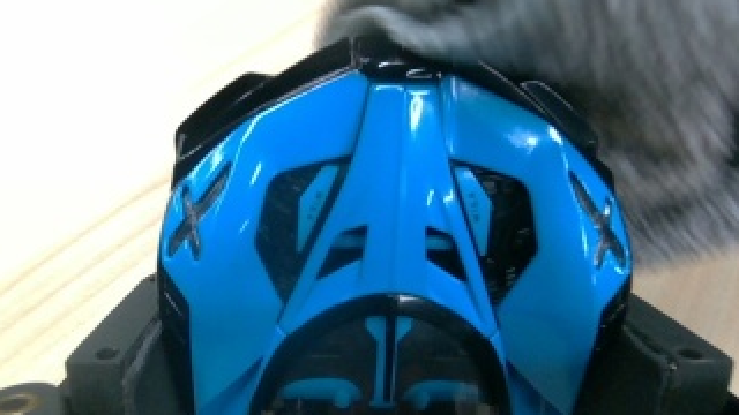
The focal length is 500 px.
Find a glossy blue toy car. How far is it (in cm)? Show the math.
Location: (393, 257)
Endpoints: (160, 288), (626, 288)
Apparent size = 626 − 160 = 466 px
True size ≈ 6.2 cm
Distance = focal length × true size / apparent size = 500 × 6.2 / 466 = 6.7 cm
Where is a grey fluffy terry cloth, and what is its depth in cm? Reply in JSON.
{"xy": [661, 56], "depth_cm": 8.4}
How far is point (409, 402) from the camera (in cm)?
6.7
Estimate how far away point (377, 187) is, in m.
0.06
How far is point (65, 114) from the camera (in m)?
0.23
